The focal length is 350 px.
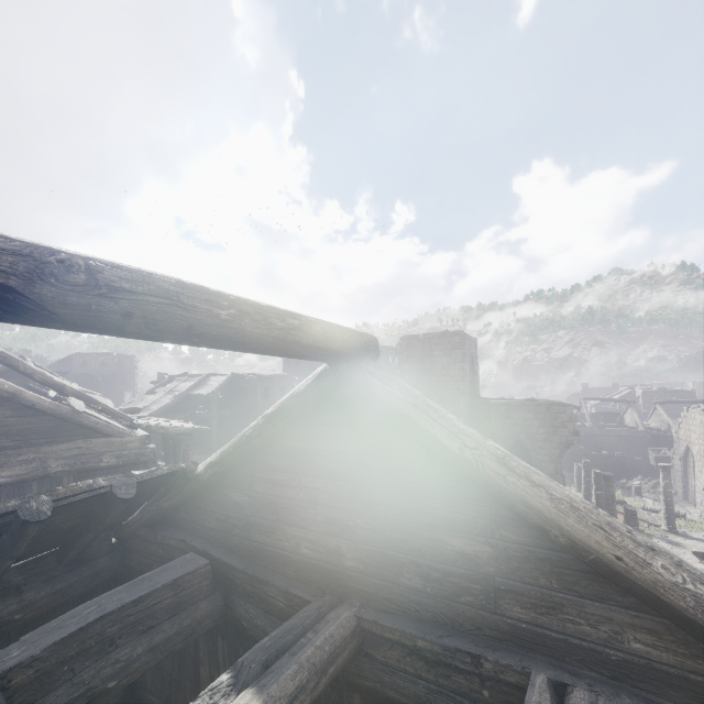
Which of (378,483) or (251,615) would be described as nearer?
(378,483)

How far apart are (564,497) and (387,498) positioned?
158 centimetres

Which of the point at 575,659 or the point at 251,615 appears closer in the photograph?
the point at 575,659

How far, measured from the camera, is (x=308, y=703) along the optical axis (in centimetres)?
277

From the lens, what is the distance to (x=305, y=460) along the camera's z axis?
13.7ft

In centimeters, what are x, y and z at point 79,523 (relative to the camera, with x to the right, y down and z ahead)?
(-367, 231, 475)

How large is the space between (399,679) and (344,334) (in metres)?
3.25

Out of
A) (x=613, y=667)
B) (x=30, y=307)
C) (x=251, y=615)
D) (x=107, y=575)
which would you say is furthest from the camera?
(x=107, y=575)

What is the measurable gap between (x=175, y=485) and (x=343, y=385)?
3067 millimetres

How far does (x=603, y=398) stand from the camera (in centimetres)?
4206

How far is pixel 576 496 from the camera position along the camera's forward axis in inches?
110

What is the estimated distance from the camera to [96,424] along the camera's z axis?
9.95 m

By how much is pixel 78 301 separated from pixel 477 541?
3437 millimetres

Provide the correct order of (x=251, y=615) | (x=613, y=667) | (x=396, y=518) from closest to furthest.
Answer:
(x=613, y=667)
(x=396, y=518)
(x=251, y=615)

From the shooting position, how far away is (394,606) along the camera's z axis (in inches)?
135

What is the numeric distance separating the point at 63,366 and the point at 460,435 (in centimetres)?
6694

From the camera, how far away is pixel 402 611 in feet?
11.1

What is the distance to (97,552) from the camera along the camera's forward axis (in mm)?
5547

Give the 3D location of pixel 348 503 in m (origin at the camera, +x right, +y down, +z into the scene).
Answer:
(-0.04, 1.64, 3.82)

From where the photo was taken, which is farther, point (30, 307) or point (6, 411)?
point (6, 411)

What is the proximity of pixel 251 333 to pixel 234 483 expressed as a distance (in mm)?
2877

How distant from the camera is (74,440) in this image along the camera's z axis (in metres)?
9.64

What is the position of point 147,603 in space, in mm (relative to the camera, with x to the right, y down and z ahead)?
(-2209, 2721, 3811)
